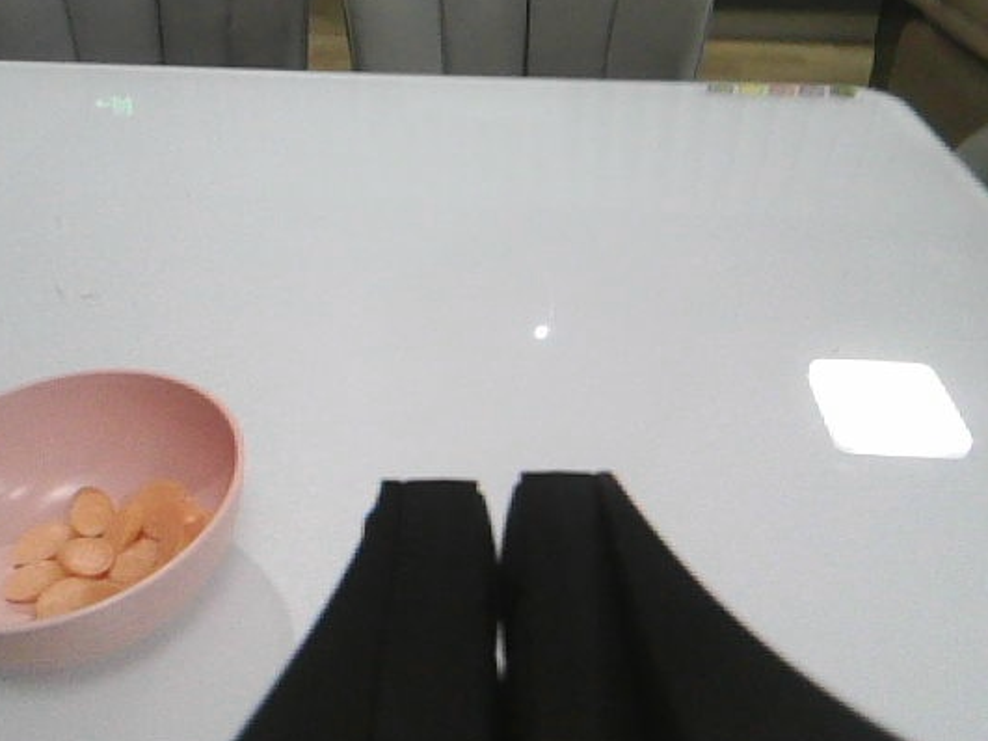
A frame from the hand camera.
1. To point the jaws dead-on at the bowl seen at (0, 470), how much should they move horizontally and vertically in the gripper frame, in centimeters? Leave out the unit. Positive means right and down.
[-19.6, 12.5]
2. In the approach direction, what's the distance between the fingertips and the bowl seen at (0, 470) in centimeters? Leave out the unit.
22.4
